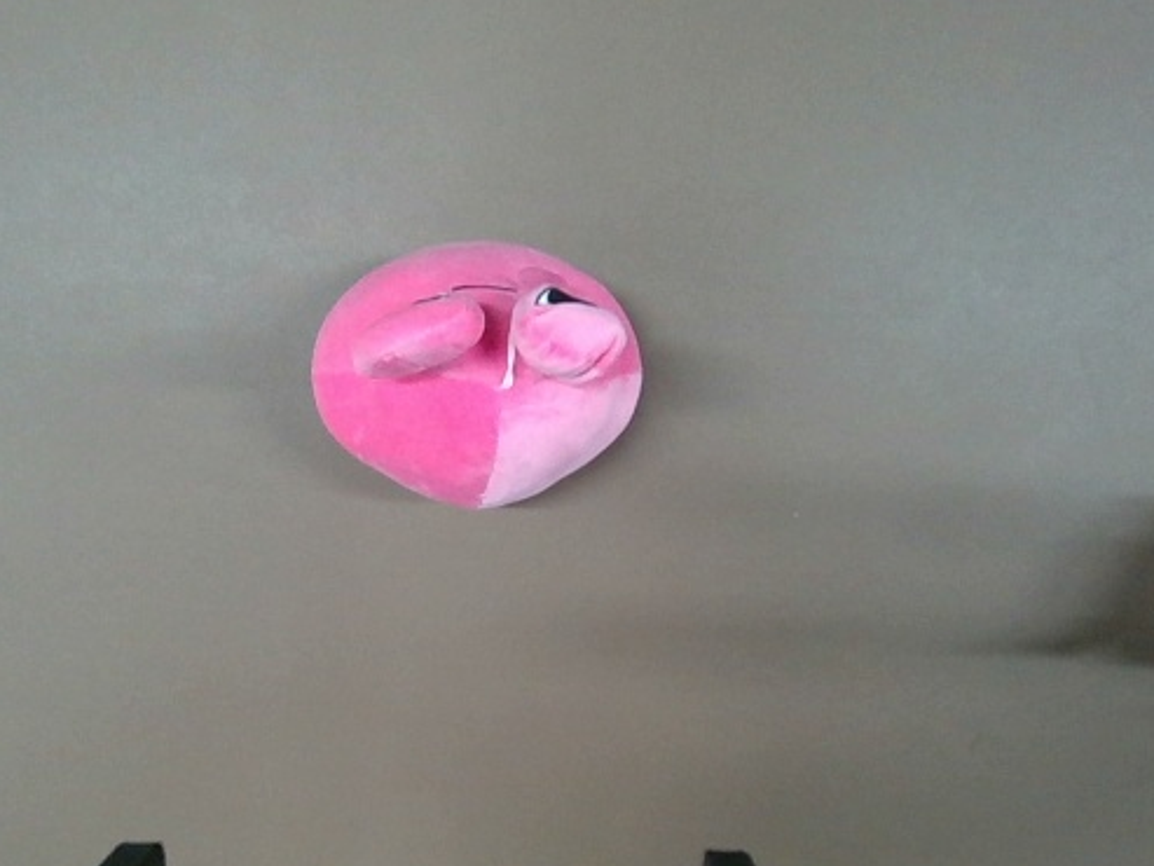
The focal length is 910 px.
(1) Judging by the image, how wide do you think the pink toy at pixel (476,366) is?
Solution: 6.7 inches.
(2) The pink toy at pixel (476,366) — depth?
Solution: 17.5 inches.
